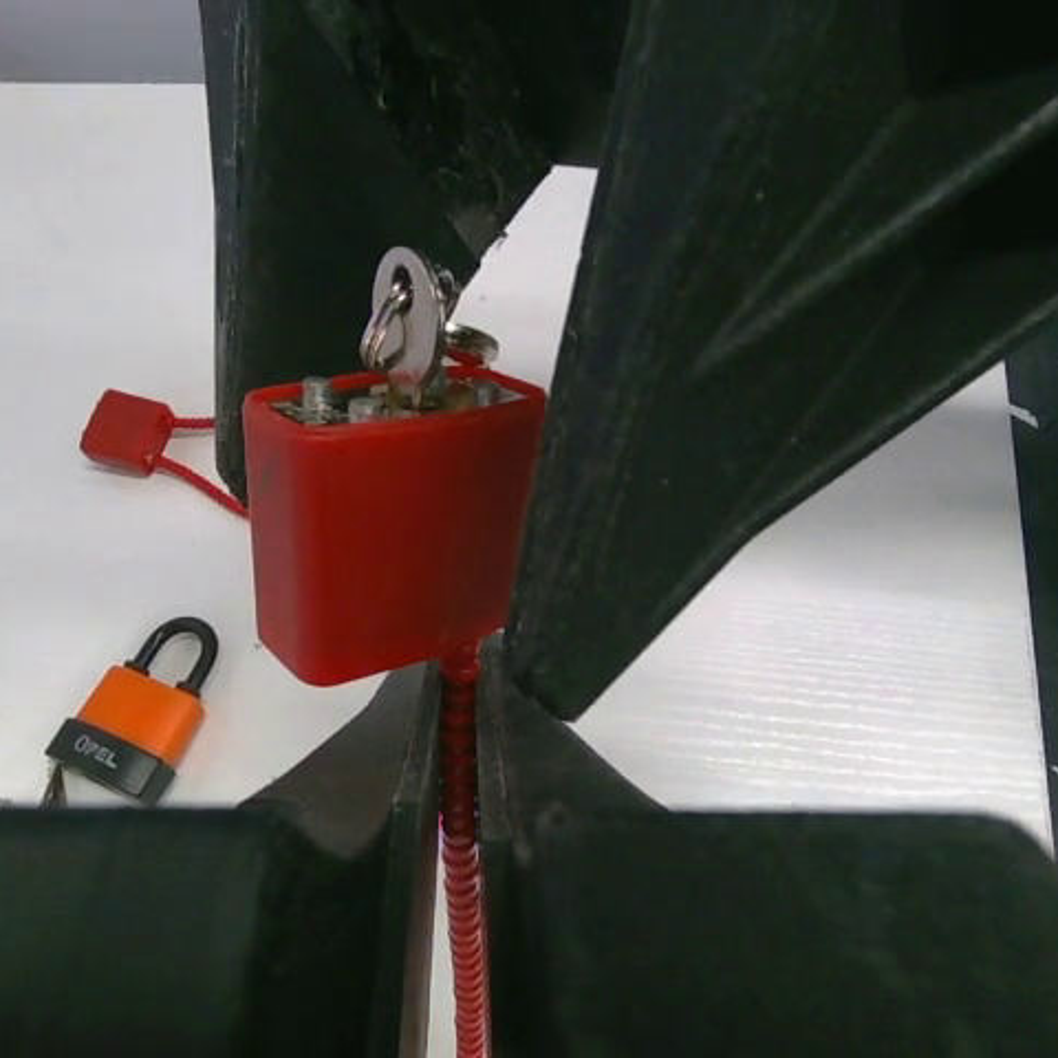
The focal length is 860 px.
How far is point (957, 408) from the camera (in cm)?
36.4
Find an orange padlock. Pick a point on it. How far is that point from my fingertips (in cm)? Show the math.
Where the fingertips would meet: at (457, 648), depth: about 14.9 cm
Orange padlock: at (128, 739), depth: about 31.5 cm
Ahead = object depth - fingertip depth = 31.5 - 14.9 = 16.6 cm
Right of the fingertips: about -12.6 cm
Down from the fingertips: about 5.5 cm
Total distance = sqrt(ahead^2 + right^2 + down^2) = sqrt(16.6^2 + (-12.6)^2 + 5.5^2) = 21.6 cm
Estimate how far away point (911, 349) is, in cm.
9.0
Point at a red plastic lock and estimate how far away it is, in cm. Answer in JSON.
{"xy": [389, 523], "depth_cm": 9.0}
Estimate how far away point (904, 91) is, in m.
0.076
